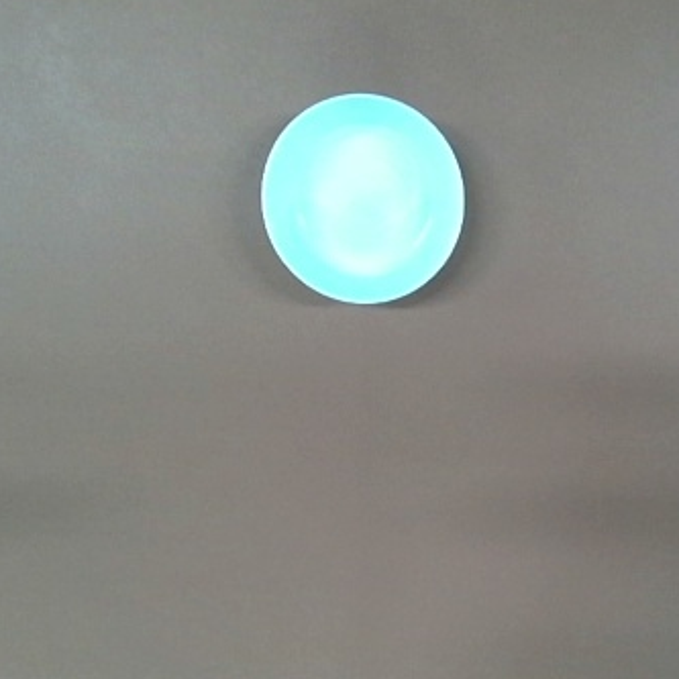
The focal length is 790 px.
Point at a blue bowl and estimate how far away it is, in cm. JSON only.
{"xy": [366, 198], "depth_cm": 50.4}
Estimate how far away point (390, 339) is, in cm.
53.6
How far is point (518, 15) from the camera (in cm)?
48.6
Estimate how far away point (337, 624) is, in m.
0.592
